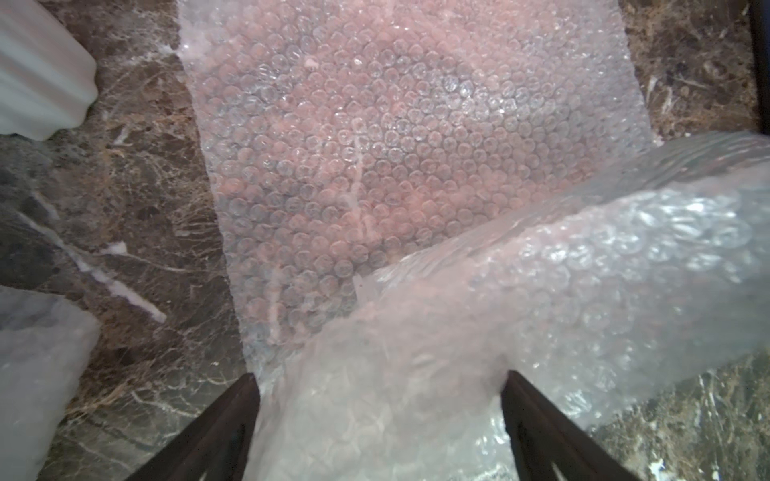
State the lateral offset of the bubble wrap located at (391, 121) with respect to the gripper tips. (Unit: centimeters)
right: 0.8 centimeters
Is the gripper going to be short of the bubble wrap located at (391, 121) even after moving 20 centimeters in the direction it points?
(A) No
(B) Yes
A
Homework: in the wrist camera image, how far above or below the gripper axis is the bubble wrap located at (391, 121)?
(A) down: 7.1 centimeters
(B) up: 7.1 centimeters
B
